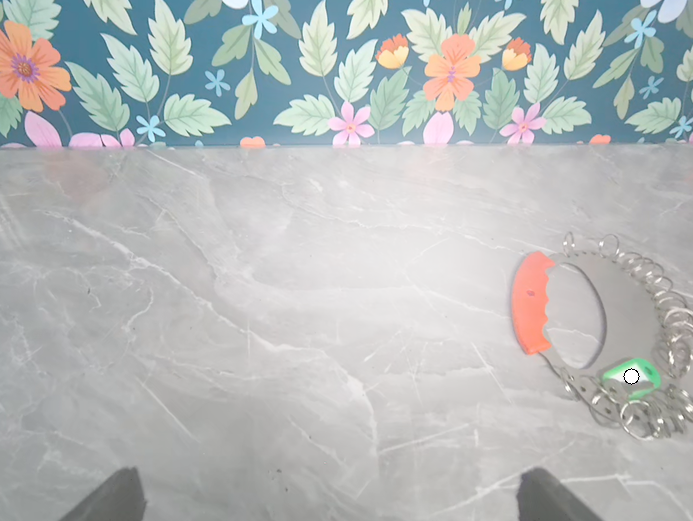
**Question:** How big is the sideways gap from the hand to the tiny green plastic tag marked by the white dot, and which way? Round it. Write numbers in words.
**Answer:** Twenty-two centimetres to the right.

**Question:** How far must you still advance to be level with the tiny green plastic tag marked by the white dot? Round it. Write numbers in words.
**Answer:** Sixteen centimetres.

